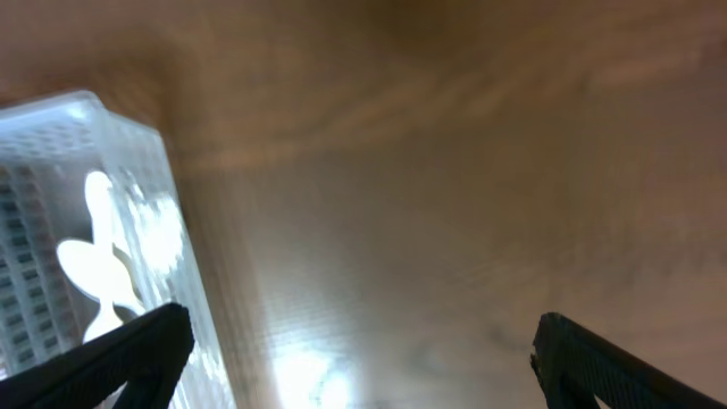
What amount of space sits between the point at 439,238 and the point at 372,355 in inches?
4.69

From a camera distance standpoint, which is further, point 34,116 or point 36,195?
point 36,195

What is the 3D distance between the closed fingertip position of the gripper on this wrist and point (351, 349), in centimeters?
24.8

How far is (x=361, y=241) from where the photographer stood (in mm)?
318

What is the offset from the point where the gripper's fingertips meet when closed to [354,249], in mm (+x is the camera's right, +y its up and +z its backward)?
(-4, -5, -223)

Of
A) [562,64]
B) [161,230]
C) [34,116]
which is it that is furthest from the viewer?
[562,64]

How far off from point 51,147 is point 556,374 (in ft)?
1.148

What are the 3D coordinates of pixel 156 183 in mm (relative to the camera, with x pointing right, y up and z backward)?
(-164, 16, -295)

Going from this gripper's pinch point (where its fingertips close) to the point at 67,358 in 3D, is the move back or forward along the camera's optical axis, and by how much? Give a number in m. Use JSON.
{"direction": "back", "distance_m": 0.030}

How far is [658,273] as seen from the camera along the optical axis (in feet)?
1.060

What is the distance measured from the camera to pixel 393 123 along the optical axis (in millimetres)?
311

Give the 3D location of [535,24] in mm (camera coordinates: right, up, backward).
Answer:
(147, 149, -306)

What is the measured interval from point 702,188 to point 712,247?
0.054 meters

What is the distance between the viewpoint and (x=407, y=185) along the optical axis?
0.315m

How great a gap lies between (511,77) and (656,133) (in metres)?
0.135

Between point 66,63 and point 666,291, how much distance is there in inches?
21.73

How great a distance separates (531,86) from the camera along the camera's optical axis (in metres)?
0.310

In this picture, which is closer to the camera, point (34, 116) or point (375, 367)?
point (34, 116)

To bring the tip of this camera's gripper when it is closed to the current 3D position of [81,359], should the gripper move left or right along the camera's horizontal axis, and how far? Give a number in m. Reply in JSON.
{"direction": "left", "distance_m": 0.049}

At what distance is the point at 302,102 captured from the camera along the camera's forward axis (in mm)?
308

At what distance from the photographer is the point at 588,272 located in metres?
0.322

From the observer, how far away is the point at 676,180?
1.040 ft

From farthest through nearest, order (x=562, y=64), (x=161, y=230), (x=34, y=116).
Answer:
(x=562, y=64), (x=161, y=230), (x=34, y=116)

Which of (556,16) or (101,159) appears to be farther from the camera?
(556,16)

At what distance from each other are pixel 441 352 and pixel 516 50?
0.268 metres

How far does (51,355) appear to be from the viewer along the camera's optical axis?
0.287 m

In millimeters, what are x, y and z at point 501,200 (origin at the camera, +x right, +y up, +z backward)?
(122, 2, -317)
